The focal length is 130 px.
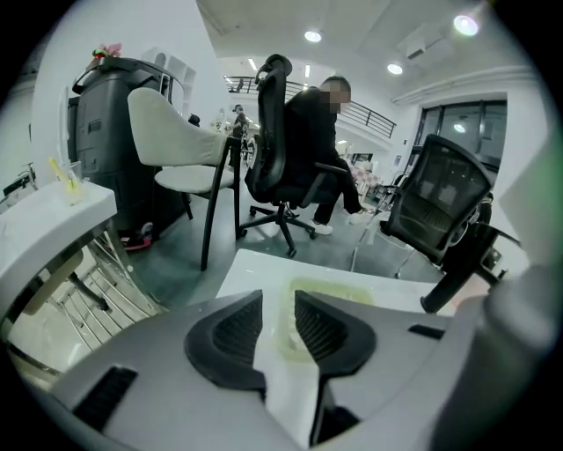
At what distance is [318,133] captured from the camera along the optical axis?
0.544 metres

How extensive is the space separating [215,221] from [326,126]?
1039 mm

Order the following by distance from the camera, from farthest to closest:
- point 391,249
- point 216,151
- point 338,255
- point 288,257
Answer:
point 391,249 → point 338,255 → point 288,257 → point 216,151

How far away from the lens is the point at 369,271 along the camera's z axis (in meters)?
0.968

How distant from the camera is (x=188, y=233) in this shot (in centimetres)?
85.3

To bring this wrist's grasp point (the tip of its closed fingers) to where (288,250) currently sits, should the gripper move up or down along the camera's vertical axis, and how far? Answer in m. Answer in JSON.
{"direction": "down", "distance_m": 0.128}

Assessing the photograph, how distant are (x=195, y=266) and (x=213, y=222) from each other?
1.566ft

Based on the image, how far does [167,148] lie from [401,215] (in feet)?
3.737

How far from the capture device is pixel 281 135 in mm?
577

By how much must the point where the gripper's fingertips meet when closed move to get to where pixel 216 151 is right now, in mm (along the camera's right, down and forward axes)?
(-247, -332, 323)

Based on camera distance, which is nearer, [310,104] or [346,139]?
[310,104]

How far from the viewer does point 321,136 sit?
55.4 centimetres

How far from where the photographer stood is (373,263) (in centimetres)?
106.8

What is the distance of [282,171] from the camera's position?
0.660m

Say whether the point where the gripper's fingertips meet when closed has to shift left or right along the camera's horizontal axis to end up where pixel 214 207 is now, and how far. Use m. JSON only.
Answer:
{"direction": "left", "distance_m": 0.300}

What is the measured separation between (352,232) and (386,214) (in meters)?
0.805

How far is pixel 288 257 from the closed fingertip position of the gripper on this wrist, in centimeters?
81.7

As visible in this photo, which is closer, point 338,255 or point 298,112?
point 298,112

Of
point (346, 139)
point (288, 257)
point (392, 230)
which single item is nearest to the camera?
point (392, 230)

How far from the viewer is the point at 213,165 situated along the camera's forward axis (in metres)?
0.463

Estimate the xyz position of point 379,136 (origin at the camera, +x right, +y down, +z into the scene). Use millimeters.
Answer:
(4122, -3722, 4166)

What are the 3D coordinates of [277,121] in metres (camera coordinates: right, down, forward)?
(-0.015, -0.499, 0.541)

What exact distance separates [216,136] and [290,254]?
790 millimetres

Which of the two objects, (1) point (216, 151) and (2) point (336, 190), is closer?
(1) point (216, 151)

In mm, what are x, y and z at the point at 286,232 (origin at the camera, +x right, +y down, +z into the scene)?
(42, 43, 962)

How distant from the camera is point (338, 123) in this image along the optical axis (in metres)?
4.297

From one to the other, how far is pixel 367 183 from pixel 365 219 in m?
1.035
